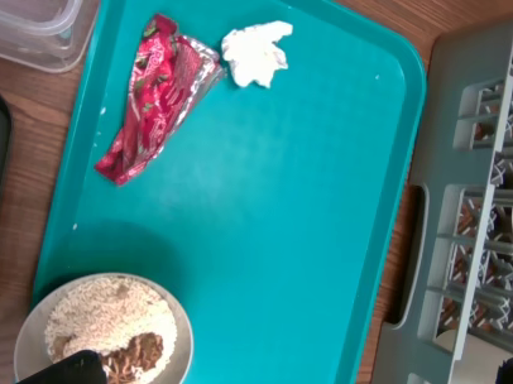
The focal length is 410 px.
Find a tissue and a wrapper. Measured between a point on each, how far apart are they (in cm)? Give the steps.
Tissue: pixel (257, 53), depth: about 34.0 cm
Wrapper: pixel (149, 113), depth: about 31.8 cm
Difference across the image: about 9.8 cm
Depth difference = 34.0 - 31.8 = 2.2 cm
Straight-line distance = sqrt(difference across the image^2 + depth difference^2) = sqrt(9.8^2 + 2.2^2) = 10.0 cm
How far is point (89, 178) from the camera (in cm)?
32.3
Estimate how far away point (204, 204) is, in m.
0.362
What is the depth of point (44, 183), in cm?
31.3
